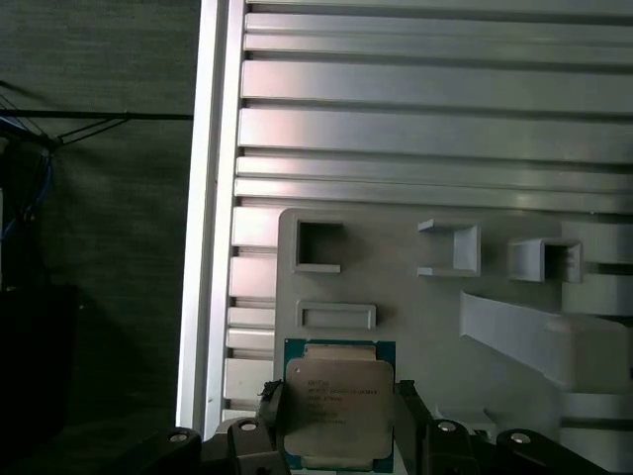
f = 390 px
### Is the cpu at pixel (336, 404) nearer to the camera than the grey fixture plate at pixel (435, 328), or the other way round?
cpu

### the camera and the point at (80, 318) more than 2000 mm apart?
no

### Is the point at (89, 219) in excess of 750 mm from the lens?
yes

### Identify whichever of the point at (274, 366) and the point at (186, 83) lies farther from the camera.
point at (186, 83)

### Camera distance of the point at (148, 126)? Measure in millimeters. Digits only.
1189

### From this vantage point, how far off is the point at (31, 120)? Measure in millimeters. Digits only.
1098

